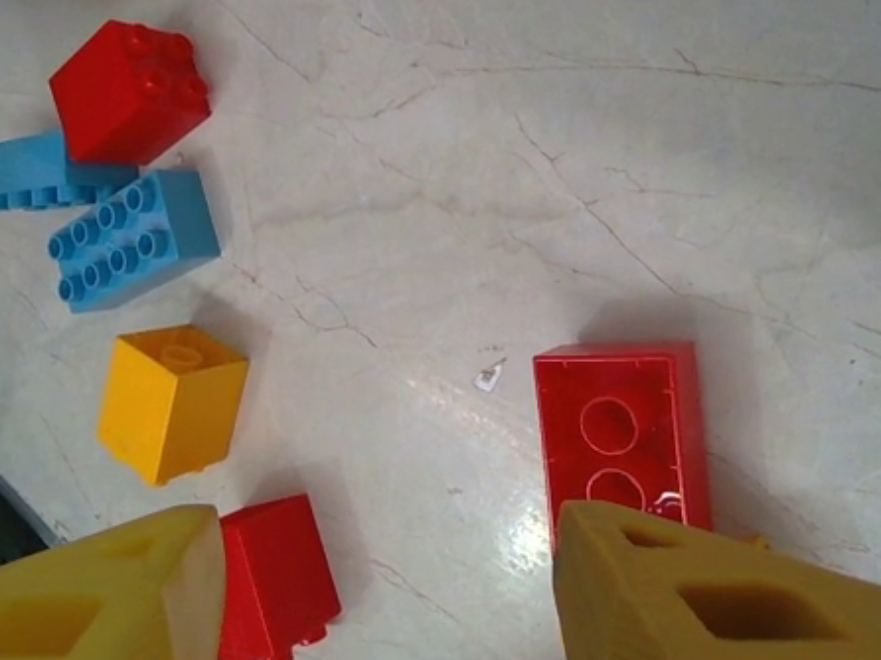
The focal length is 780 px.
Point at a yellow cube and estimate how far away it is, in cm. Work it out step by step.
Pixel: (170, 400)
Opposite edges: (150, 484), (188, 325)
Size in the image = √((188 - 150)² + (484 - 325)²) = 163 px
Real size ≈ 5.4 cm
Depth = focal length · real size / size in the image = 780 · 5.4 / 163 = 25.8 cm
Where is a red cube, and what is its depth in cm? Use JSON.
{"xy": [127, 89], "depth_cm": 24.2}
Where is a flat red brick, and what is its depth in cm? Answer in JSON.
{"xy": [621, 439], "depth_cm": 16.9}
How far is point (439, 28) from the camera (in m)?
0.214
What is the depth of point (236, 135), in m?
0.260
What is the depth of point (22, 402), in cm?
34.0
